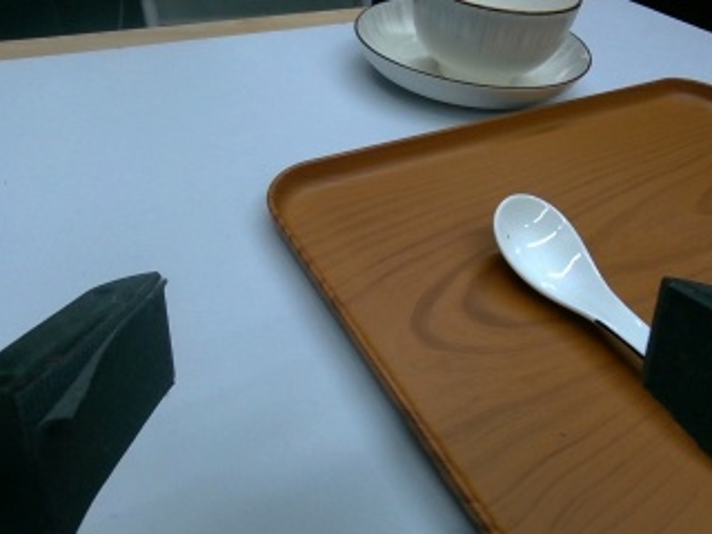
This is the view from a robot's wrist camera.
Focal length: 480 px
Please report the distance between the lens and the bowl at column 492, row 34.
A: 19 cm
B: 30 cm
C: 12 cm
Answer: B
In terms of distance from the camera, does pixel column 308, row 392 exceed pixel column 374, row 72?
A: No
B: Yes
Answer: A
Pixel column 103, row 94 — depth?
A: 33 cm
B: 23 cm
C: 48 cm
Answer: A
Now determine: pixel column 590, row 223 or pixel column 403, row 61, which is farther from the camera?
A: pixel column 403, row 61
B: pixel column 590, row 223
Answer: A
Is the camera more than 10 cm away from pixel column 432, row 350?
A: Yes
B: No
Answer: A
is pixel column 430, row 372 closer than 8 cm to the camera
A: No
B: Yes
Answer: A
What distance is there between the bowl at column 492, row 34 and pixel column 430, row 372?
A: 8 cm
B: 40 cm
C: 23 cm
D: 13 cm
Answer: C
